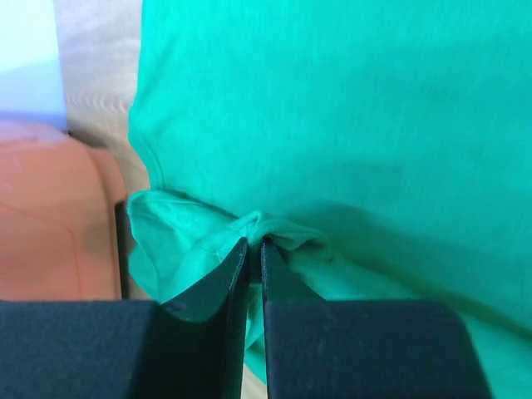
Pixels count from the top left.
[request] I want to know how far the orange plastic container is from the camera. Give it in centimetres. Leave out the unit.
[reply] 31.6
